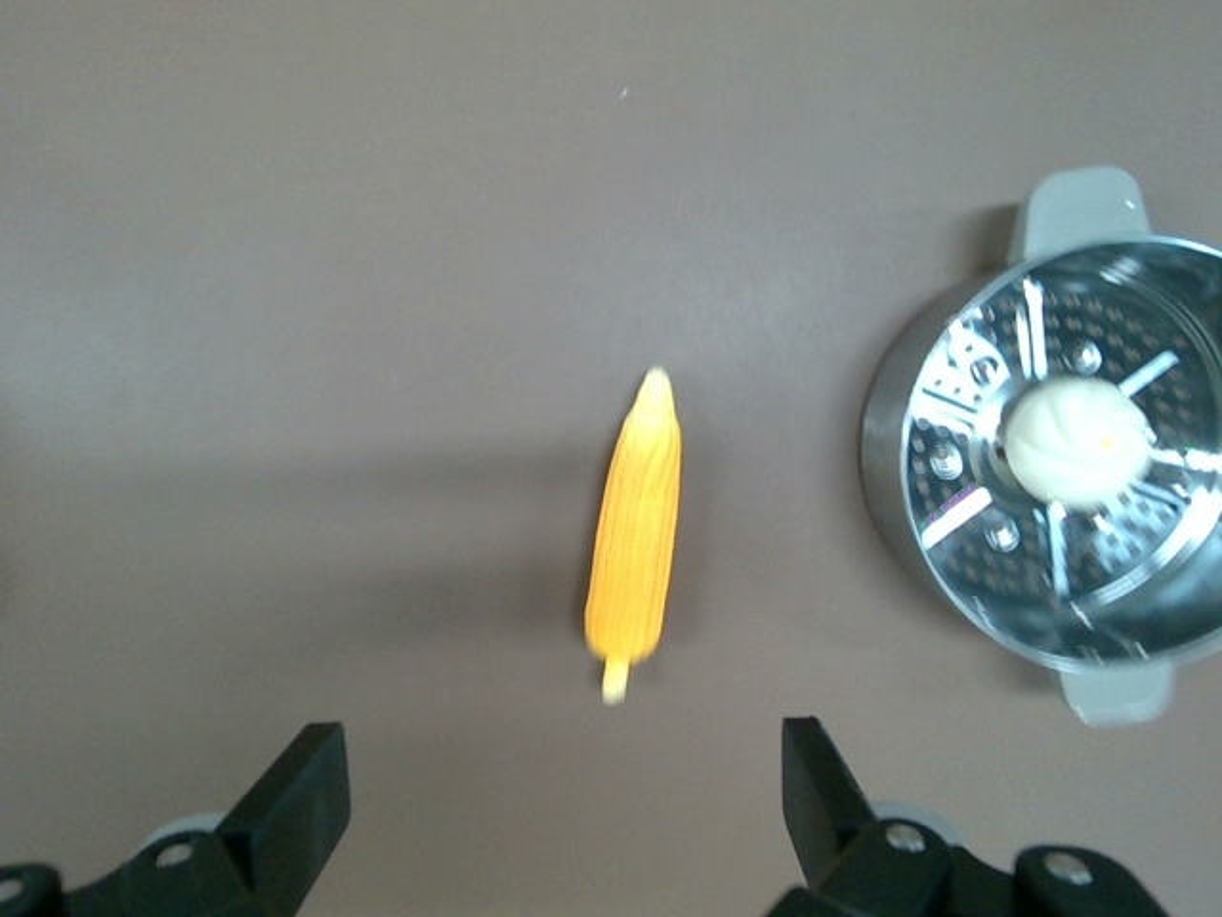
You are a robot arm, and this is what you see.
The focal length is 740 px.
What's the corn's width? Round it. 5 cm
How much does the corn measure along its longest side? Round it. 22 cm
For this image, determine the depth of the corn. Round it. 44 cm
